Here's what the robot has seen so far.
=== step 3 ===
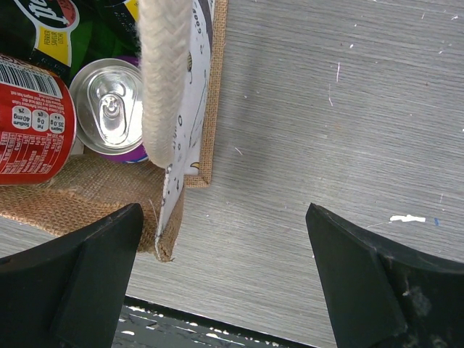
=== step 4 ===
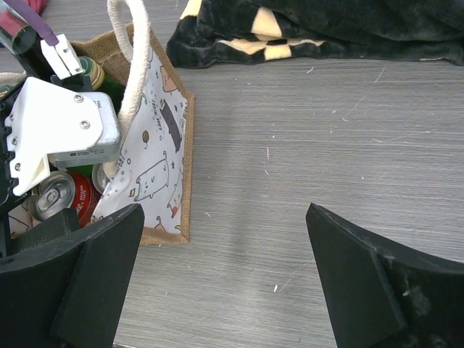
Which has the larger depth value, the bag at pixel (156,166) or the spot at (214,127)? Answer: That's the spot at (214,127).
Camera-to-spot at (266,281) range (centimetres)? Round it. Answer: 34 centimetres or so.
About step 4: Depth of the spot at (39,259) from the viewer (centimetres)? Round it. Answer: Maybe 8 centimetres.
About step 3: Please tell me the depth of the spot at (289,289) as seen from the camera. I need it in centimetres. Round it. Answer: Maybe 28 centimetres.
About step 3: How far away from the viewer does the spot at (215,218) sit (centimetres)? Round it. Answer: 28 centimetres.
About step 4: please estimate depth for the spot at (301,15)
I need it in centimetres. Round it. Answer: Its depth is about 36 centimetres.
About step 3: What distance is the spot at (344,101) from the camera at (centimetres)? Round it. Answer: I'd estimate 26 centimetres.
